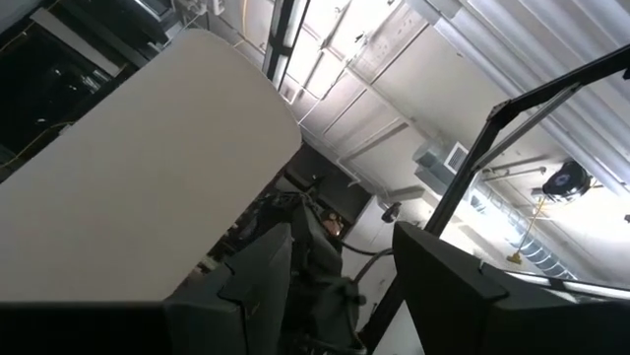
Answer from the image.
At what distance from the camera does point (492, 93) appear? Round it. Its depth is about 245cm.
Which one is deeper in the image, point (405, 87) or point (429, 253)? I think point (405, 87).
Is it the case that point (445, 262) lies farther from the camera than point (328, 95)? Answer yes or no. No
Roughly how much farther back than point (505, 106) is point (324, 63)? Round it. 247cm.
